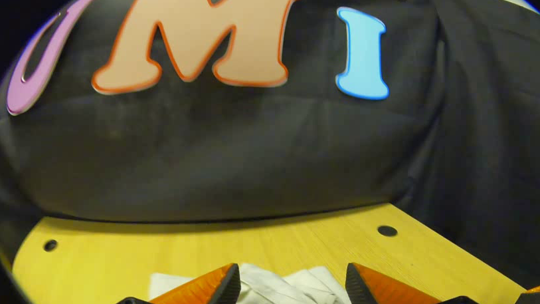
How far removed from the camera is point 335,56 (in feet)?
1.28

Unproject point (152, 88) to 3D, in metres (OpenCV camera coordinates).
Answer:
(-0.193, -0.122, 0.297)

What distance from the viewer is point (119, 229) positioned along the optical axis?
0.37 meters

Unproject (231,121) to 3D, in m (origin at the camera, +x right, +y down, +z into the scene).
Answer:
(-0.068, -0.061, 0.366)

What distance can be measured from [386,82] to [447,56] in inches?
11.80

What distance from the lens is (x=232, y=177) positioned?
1.295 ft

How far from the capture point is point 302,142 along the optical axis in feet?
1.37

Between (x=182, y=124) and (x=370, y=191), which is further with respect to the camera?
(x=370, y=191)

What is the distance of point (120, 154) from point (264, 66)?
0.30 meters

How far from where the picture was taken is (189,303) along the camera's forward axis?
76 mm

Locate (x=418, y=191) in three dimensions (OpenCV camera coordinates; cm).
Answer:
(48.7, 13.4, 56.7)

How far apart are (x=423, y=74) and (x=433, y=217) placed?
56.2 cm

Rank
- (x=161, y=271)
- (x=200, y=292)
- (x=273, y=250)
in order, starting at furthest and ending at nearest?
(x=273, y=250) > (x=161, y=271) > (x=200, y=292)

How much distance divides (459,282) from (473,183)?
521mm

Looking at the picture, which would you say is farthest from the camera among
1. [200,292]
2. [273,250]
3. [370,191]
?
[370,191]

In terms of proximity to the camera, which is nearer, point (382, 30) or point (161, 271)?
point (161, 271)

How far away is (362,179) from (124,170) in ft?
1.74

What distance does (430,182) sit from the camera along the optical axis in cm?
56.4

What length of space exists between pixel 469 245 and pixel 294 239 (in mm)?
756

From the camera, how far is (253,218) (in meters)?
0.46

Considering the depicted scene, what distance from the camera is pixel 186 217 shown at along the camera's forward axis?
0.39 m

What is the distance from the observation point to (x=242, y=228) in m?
0.44
